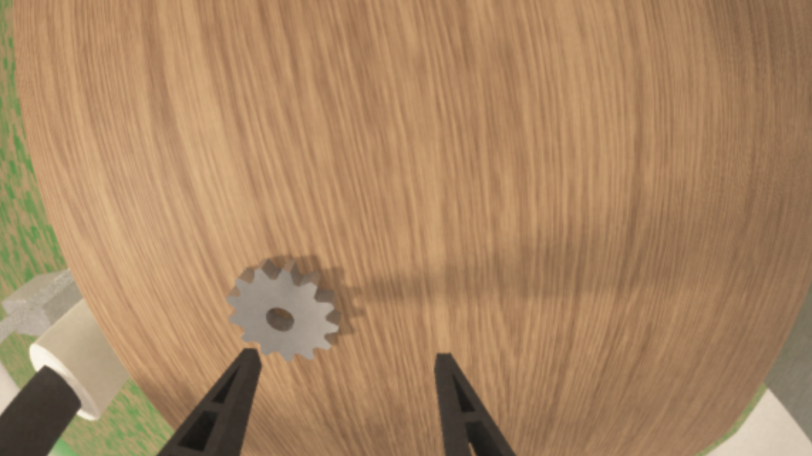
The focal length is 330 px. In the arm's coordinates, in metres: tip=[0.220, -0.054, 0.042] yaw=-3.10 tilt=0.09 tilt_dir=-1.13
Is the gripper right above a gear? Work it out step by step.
Gear: pixel (290, 297)
Where the gripper would land: (353, 305)
Offset right in the picture ~ -0.026 m
Offset up in the picture ~ 0.010 m
Picture right, in the arm's axes = (cos(yaw), sin(yaw)) = (cos(-3.10), sin(-3.10)) = (-0.999, -0.042)
Picture up, in the arm's axes = (-sin(yaw), cos(yaw)) = (0.042, -0.999)
Move = offset right * picture right + offset up * picture up = -0.026 * (-0.999, -0.042) + 0.010 * (0.042, -0.999) = (0.026, -0.009) m
Target = tip + move = (0.220, -0.054) + (0.026, -0.009) = (0.246, -0.063) m
Length of the move = sqrt(0.026**2 + (-0.009)**2) = 0.028 m
Lined up (within 0.02 m)? 0.028 >= 0.02, so no
